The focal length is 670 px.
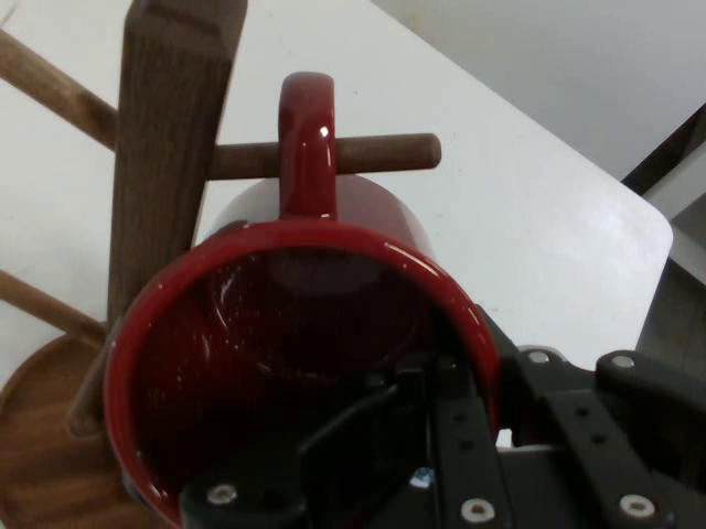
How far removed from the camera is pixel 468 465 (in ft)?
0.349

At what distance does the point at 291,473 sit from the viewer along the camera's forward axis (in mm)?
114

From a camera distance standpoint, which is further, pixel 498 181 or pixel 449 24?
pixel 449 24

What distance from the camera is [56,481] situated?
0.354 m

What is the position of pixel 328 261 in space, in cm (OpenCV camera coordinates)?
(-0.8, -0.1, 21.7)

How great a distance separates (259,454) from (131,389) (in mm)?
52

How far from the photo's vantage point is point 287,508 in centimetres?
10.5

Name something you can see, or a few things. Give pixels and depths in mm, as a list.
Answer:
- red mug [299, 364]: 226 mm
- post [164, 143]: 164 mm
- horizontal peg [385, 153]: 169 mm

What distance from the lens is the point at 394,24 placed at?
2.239 feet

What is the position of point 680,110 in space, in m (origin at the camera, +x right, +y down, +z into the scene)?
(0.463, -0.218, 0.956)

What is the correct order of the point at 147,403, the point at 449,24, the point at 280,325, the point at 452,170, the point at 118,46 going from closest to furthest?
the point at 147,403 < the point at 280,325 < the point at 118,46 < the point at 452,170 < the point at 449,24

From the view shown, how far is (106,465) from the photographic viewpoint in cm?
36.6

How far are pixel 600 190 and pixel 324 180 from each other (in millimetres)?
573

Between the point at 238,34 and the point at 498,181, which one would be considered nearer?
the point at 238,34

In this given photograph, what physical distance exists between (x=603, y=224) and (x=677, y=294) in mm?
955

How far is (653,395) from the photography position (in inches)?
5.36

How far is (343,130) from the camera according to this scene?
0.583m

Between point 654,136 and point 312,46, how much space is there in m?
0.617
